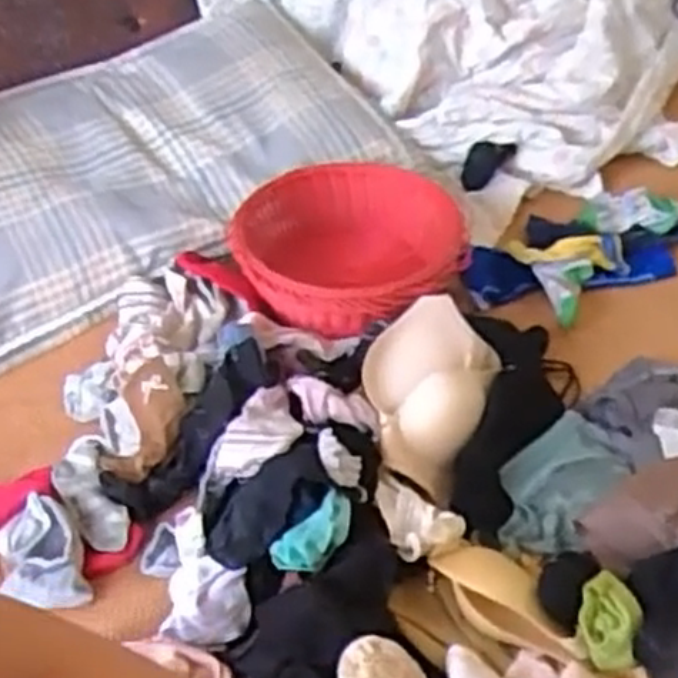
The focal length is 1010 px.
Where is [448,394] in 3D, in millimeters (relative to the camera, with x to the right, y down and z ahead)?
(113, 57, 1038)

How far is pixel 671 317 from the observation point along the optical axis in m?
1.24

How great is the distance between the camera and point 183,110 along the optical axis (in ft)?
4.48

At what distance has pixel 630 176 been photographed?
1378mm

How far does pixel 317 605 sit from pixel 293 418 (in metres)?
0.23

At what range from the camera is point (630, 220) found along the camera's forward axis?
1298mm

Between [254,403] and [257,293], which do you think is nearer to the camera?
[254,403]

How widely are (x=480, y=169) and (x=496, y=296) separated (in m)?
0.22

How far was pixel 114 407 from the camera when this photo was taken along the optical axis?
1112 millimetres

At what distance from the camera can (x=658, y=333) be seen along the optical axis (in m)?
1.24

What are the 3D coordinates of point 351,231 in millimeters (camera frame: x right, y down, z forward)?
(17, -142, 1340)

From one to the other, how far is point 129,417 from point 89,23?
0.67m

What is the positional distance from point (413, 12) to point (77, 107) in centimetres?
48.6

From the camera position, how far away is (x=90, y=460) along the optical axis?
1.07 metres

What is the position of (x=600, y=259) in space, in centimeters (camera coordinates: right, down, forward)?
(31.9, -9.7, 124.8)

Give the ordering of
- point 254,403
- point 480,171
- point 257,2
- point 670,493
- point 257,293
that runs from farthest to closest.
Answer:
point 257,2 > point 480,171 > point 257,293 > point 254,403 > point 670,493

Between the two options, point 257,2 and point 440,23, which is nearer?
point 440,23

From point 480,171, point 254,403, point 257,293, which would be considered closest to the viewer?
point 254,403

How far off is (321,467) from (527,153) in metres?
0.61

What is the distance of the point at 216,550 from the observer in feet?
3.13

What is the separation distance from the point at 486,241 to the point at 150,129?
0.47 m

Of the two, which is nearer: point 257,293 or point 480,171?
point 257,293

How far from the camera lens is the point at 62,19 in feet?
4.78
